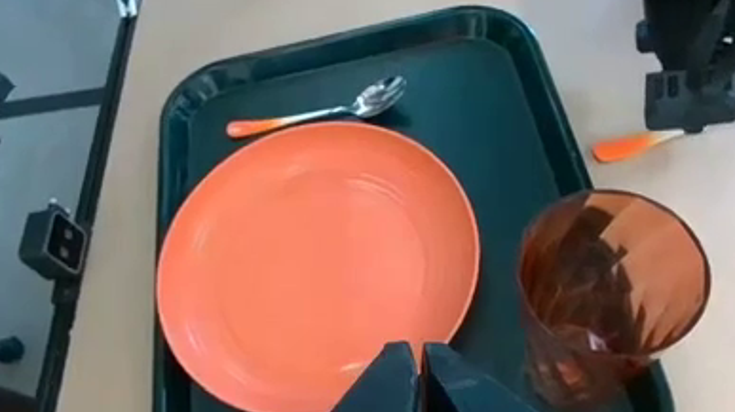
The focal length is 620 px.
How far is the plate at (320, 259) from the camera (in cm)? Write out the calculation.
True size ≈ 25.5 cm
Edge pixels: (171, 351), (454, 176)
Size in the image = sqrt((454 - 171)^2 + (351 - 176)^2) = 333 px
Depth = focal length * true size / size in the image = 620 * 25.5 / 333 = 47.5 cm
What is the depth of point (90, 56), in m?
1.820
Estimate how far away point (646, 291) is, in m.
0.363
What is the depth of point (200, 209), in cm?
51.7
